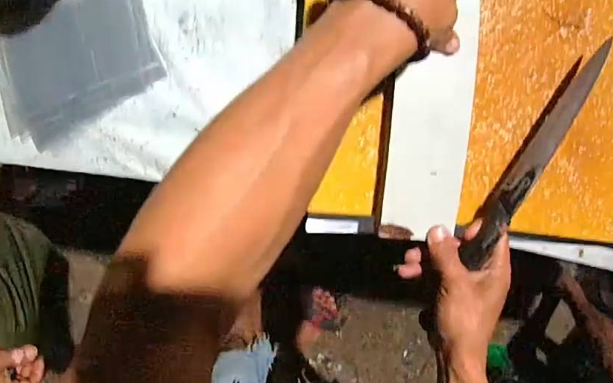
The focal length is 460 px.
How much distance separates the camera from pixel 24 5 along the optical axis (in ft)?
1.113

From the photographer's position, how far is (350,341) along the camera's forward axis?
3.891 ft

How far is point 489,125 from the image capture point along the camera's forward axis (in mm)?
389

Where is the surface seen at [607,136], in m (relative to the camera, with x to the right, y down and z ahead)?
(0.312, -0.068, 0.395)

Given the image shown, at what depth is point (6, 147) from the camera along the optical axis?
37.0 cm

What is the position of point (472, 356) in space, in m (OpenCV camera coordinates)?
(0.142, 0.134, 0.347)

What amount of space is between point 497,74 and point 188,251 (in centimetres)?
32.2

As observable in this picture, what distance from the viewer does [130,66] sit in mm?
372

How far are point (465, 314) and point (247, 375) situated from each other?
401mm

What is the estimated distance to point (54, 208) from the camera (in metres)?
0.861

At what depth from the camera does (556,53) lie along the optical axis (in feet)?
1.232

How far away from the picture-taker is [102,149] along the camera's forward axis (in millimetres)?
386

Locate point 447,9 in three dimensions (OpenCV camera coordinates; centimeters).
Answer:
(8.8, -11.5, 26.0)

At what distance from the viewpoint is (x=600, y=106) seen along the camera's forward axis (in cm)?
38.9
